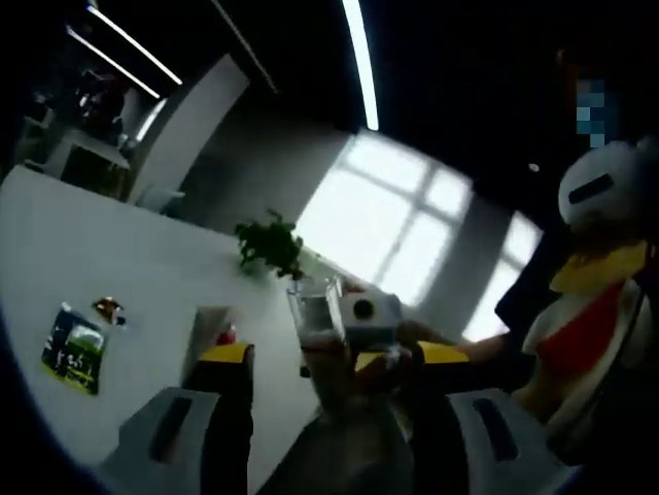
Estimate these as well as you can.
- Is the spot at (427, 192) at a shallower depth than the spot at (198, 329)? (yes/no)
= no
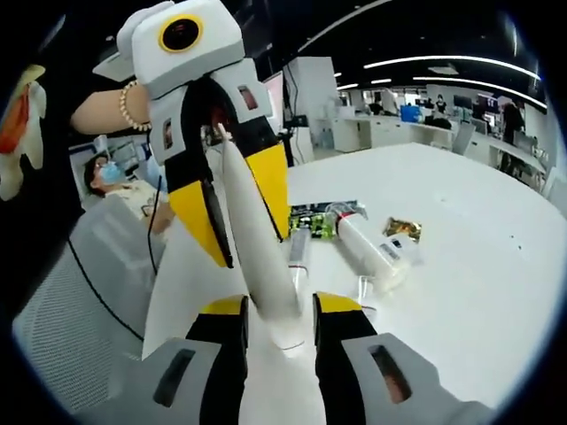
- Is the spot at (368, 297) at a shallower depth than the spot at (420, 193)? (yes/no)
= yes
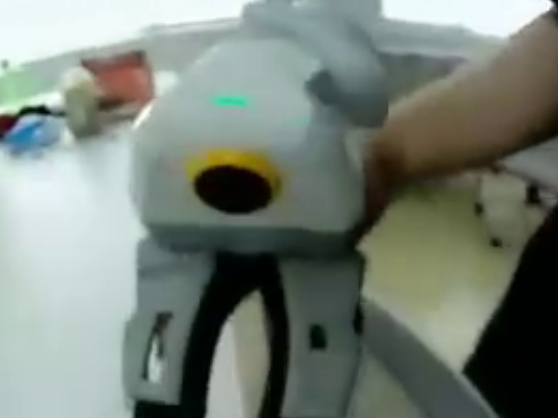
- Is the spot at (301, 26) at a shallower depth than the spot at (16, 155)? (yes/no)
= yes
